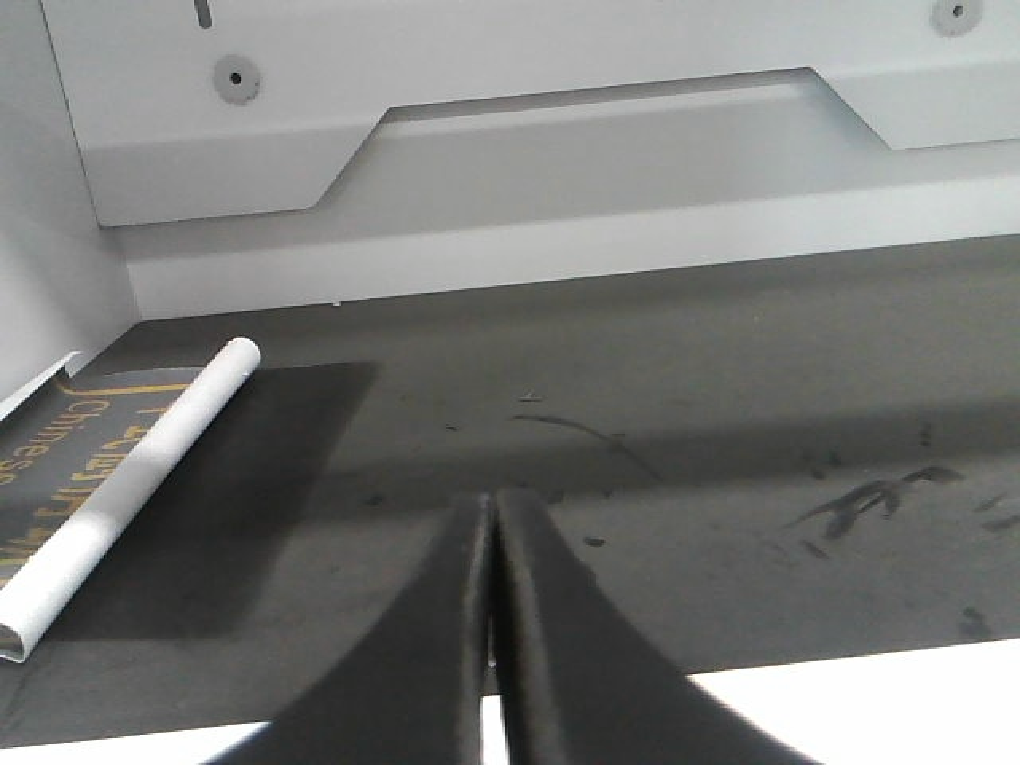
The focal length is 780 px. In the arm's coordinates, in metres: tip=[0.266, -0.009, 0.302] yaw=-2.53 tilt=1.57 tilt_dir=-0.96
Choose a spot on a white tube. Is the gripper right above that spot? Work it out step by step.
White tube: pixel (37, 593)
Going straight down, the gripper lands: below the image
Error right in the image ≈ -0.260 m
Error up in the image ≈ 0.252 m
Image right, in the arm's axes = (cos(yaw), sin(yaw)) = (cos(-2.53), sin(-2.53)) = (-0.819, -0.574)
Image up, in the arm's axes = (-sin(yaw), cos(yaw)) = (0.574, -0.819)
Move = error right × image right + error up × image up = -0.260 × (-0.819, -0.574) + 0.252 × (0.574, -0.819) = (0.358, -0.057) m
Target = tip + move = (0.266, -0.009) + (0.358, -0.057) = (0.624, -0.066) m
Distance to move = √(0.358² + (-0.057)²) = 0.363 m
Lined up (within 0.02 m)? 0.363 ≥ 0.02, so no
